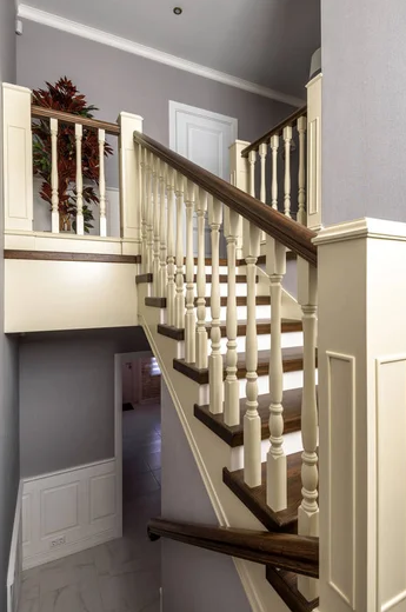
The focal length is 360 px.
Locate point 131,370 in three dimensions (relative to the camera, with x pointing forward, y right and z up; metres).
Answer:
(8.03, -1.59, -1.43)

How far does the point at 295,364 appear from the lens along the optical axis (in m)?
1.62

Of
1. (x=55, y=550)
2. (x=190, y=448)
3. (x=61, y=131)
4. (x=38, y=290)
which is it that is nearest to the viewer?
(x=190, y=448)

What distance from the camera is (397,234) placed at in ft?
2.02

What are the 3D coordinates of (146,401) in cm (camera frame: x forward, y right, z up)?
(811, -127, -217)

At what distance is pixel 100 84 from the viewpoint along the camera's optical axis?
3.28 m

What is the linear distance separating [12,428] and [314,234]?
237 cm

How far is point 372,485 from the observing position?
1.99ft

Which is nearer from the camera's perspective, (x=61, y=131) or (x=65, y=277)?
(x=65, y=277)

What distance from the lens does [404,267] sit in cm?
64

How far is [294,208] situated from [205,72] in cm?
169

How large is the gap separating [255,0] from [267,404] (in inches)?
128

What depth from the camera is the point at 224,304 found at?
80.4 inches

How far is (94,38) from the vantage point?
3243mm

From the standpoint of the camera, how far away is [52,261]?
200cm

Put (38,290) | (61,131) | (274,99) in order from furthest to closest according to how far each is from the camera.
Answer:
1. (274,99)
2. (61,131)
3. (38,290)

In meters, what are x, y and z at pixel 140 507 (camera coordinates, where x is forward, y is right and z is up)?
(3.99, -0.69, -2.24)

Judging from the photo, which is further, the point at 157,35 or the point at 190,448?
the point at 157,35

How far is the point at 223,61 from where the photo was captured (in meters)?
3.64

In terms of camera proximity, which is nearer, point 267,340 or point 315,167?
point 267,340

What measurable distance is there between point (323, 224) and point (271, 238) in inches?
43.9

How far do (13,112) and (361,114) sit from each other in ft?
5.82

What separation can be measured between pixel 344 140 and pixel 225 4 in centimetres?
207
